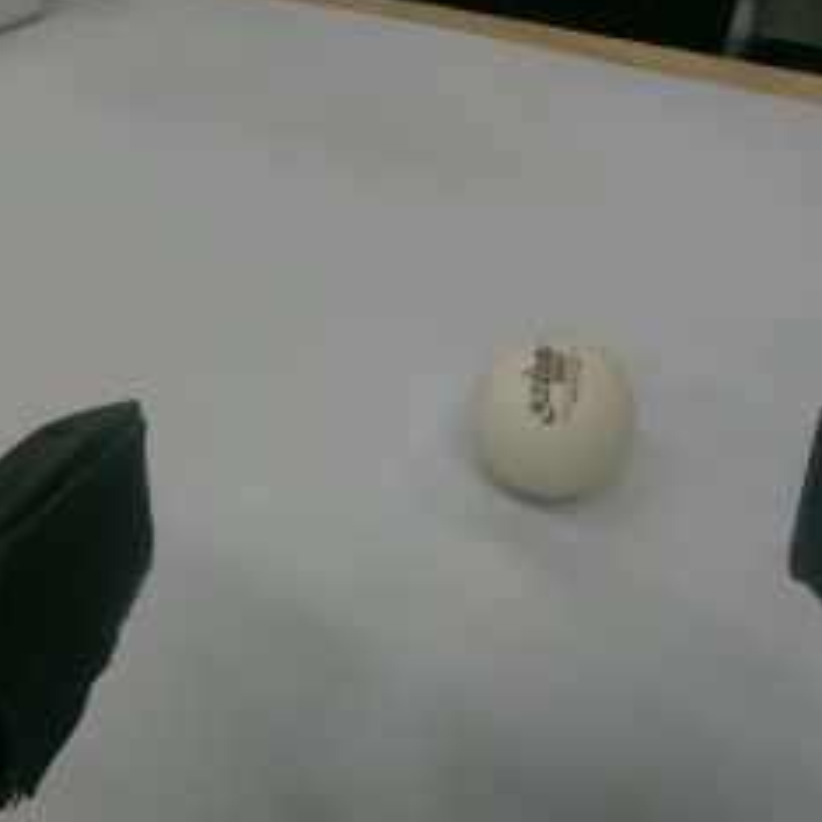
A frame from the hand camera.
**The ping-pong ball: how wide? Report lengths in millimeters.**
about 38 millimetres

